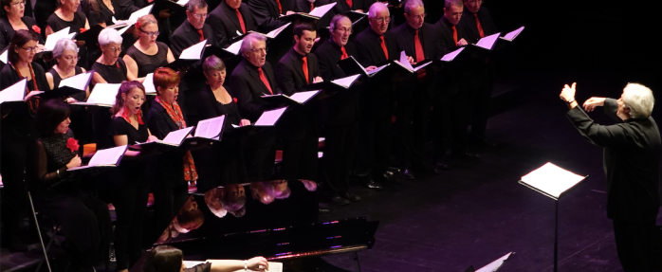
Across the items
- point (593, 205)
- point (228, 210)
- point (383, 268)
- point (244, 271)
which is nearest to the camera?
point (244, 271)

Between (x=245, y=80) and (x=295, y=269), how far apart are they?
14.0 feet

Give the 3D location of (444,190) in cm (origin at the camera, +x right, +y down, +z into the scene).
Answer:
(98, 48, 1458)

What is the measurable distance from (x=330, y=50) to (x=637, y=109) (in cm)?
441

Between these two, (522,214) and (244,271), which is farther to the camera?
(522,214)

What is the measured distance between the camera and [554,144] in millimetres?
17109

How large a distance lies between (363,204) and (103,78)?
2.75m

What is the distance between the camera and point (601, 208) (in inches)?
539

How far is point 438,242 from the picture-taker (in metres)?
12.4

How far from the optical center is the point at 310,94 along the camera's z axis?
12.1m

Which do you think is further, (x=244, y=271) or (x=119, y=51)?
(x=119, y=51)

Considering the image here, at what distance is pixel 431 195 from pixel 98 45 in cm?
317

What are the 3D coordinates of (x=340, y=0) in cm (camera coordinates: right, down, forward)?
(9, -136, 1680)

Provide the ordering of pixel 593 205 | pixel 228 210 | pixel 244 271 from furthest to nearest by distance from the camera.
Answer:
pixel 593 205
pixel 228 210
pixel 244 271

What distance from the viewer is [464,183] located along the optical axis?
49.0ft

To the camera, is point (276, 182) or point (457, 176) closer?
point (276, 182)

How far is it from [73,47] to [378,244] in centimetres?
265

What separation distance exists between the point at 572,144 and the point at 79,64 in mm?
5757

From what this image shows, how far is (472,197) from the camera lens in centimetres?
1423

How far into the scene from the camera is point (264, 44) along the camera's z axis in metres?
12.7

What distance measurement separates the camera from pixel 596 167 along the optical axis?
51.4ft

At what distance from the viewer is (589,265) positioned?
11594 mm

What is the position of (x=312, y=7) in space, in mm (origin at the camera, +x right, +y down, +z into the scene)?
(-178, -1241, 16172)
